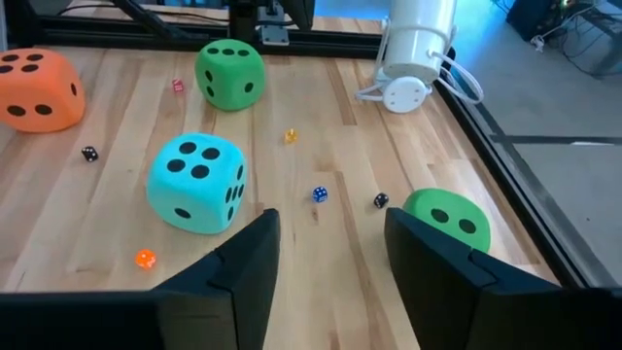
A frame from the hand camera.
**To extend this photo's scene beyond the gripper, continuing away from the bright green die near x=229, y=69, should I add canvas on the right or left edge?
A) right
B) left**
A

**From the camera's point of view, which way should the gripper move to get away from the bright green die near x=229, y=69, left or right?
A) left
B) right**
B

